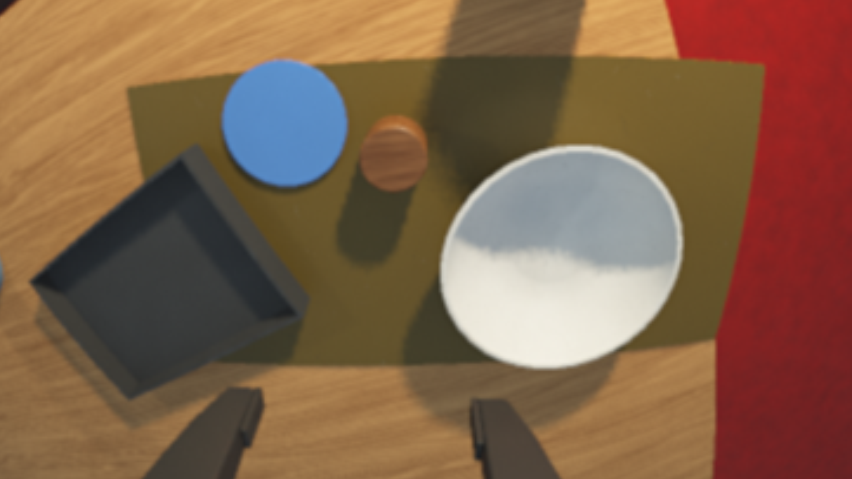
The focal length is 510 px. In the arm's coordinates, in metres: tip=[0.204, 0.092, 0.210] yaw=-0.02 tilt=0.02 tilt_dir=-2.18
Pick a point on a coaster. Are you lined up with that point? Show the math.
Coaster: at (284, 121)
Going straight down, the gripper lands at: (402, 153)
Error right in the image ≈ -0.081 m
Error up in the image ≈ 0.012 m
Image right, in the arm's axes = (cos(yaw), sin(yaw)) = (cos(-0.02), sin(-0.02)) = (1.000, -0.020)
Image up, in the arm's axes = (-sin(yaw), cos(yaw)) = (0.020, 1.000)
Move = error right × image right + error up × image up = -0.081 × (1.000, -0.020) + 0.012 × (0.020, 1.000) = (-0.081, 0.014) m
New position = tip + move = (0.204, 0.092) + (-0.081, 0.014) = (0.123, 0.106) m
Distance to move = √((-0.081)² + 0.014²) = 0.082 m
Lined up (within 0.02 m)? 0.082 ≥ 0.02, so no
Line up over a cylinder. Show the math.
Cylinder: at (395, 154)
Going straight down, the gripper lands at: (402, 153)
Error right in the image ≈ -0.004 m
Error up in the image ≈ -0.001 m
Image right, in the arm's axes = (cos(yaw), sin(yaw)) = (cos(-0.02), sin(-0.02)) = (1.000, -0.020)
Image up, in the arm's axes = (-sin(yaw), cos(yaw)) = (0.020, 1.000)
Move = error right × image right + error up × image up = -0.004 × (1.000, -0.020) + (-0.001) × (0.020, 1.000) = (-0.004, -0.001) m
New position = tip + move = (0.204, 0.092) + (-0.004, -0.001) = (0.200, 0.091) m
Distance to move = √((-0.004)² + (-0.001)²) = 0.004 m
Lined up already (within 0.02 m)? 0.004 < 0.02, so yes
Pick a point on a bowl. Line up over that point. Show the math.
Bowl: at (560, 258)
Going straight down, the gripper lands at: (402, 153)
Error right in the image ≈ 0.119 m
Error up in the image ≈ -0.085 m
Image right, in the arm's axes = (cos(yaw), sin(yaw)) = (cos(-0.02), sin(-0.02)) = (1.000, -0.020)
Image up, in the arm's axes = (-sin(yaw), cos(yaw)) = (0.020, 1.000)
Move = error right × image right + error up × image up = 0.119 × (1.000, -0.020) + (-0.085) × (0.020, 1.000) = (0.117, -0.087) m
New position = tip + move = (0.204, 0.092) + (0.117, -0.087) = (0.321, 0.005) m
Distance to move = √(0.117² + (-0.087)²) = 0.146 m
Lined up already (within 0.02 m)? 0.146 ≥ 0.02, so no
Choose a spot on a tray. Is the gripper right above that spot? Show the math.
Tray: at (168, 279)
Going straight down, the gripper lands at: (402, 153)
Error right in the image ≈ -0.193 m
Error up in the image ≈ -0.119 m
Image right, in the arm's axes = (cos(yaw), sin(yaw)) = (cos(-0.02), sin(-0.02)) = (1.000, -0.020)
Image up, in the arm's axes = (-sin(yaw), cos(yaw)) = (0.020, 1.000)
Move = error right × image right + error up × image up = -0.193 × (1.000, -0.020) + (-0.119) × (0.020, 1.000) = (-0.195, -0.115) m
New position = tip + move = (0.204, 0.092) + (-0.195, -0.115) = (0.009, -0.023) m
Distance to move = √((-0.195)² + (-0.115)²) = 0.226 m
Lined up (within 0.02 m)? 0.226 ≥ 0.02, so no
